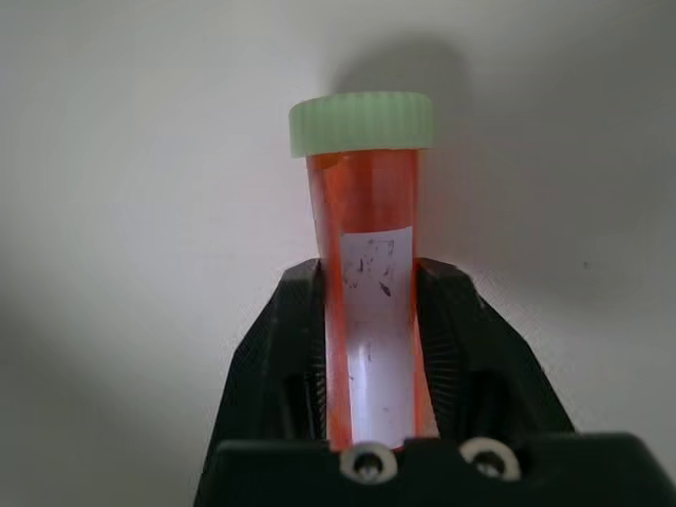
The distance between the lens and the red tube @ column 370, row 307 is 9.4 cm.
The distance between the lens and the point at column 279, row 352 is 6.8 cm.
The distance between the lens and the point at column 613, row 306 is 11.3 cm.
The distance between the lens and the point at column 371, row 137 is 8.5 cm.
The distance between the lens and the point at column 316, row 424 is 7.1 cm.
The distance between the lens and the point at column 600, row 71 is 10.2 cm.
